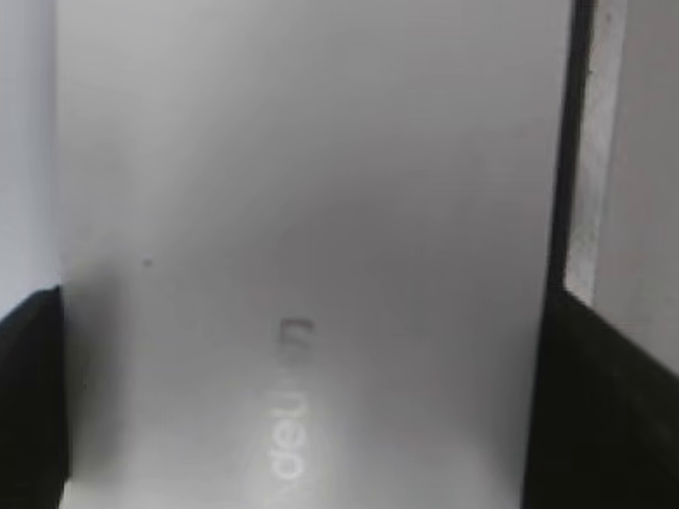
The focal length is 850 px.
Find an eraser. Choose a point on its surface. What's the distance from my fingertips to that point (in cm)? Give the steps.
Where the fingertips would meet: at (290, 341), depth ≈ 12.1 cm
Eraser: at (303, 40), depth ≈ 9.9 cm
Forward = object depth - fingertip depth = 9.9 - 12.1 = -2.2 cm
Right of the fingertips ≈ 0.2 cm
Down from the fingertips ≈ -4.0 cm
Straight-line distance = √(forward² + right² + down²) = √((-2.2)² + 0.2² + (-4.0)²) = 4.6 cm
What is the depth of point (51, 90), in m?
0.140
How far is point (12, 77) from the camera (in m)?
0.140
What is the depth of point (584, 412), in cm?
9.4
